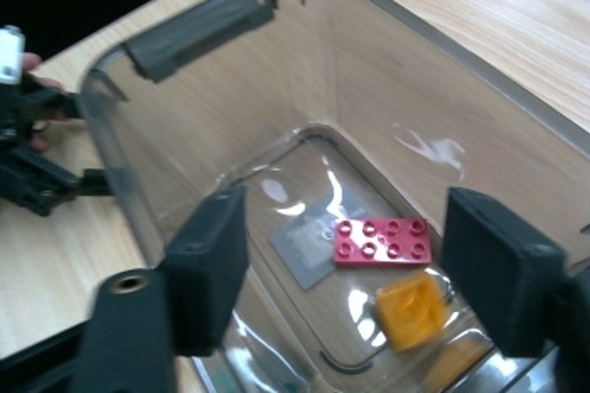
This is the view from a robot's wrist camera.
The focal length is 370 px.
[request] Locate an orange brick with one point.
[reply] <412, 309>
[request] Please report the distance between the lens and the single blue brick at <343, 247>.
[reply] I don't see the single blue brick anywhere in the frame.
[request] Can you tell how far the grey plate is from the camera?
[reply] 26.3 cm
